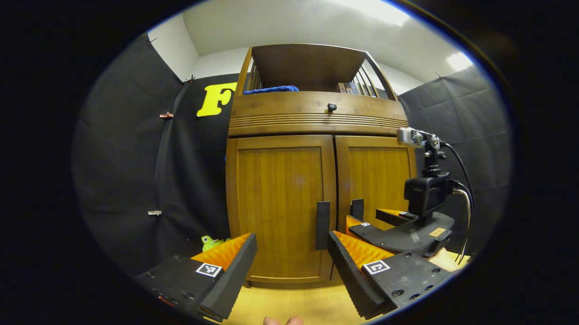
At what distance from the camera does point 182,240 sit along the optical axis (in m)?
0.655

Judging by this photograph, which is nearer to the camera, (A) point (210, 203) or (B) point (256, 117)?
(B) point (256, 117)

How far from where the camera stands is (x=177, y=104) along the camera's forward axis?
781mm

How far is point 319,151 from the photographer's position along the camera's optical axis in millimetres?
370

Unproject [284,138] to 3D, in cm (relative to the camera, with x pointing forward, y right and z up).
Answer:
(37.2, -1.2, 7.1)

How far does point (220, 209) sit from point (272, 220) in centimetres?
58.3

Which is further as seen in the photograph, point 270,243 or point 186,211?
point 186,211

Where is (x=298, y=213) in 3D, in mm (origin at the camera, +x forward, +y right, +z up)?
(354, 23, -148)

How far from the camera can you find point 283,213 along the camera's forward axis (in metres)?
0.354

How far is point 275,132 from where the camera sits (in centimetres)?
37.7

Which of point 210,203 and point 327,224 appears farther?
point 210,203

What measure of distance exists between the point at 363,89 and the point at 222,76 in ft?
3.445

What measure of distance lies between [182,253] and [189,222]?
313 millimetres

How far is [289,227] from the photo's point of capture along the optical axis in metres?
0.349

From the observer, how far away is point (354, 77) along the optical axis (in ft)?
2.310

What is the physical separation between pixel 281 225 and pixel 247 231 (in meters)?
0.095

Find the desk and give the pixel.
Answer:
(294, 306)

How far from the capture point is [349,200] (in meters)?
0.350
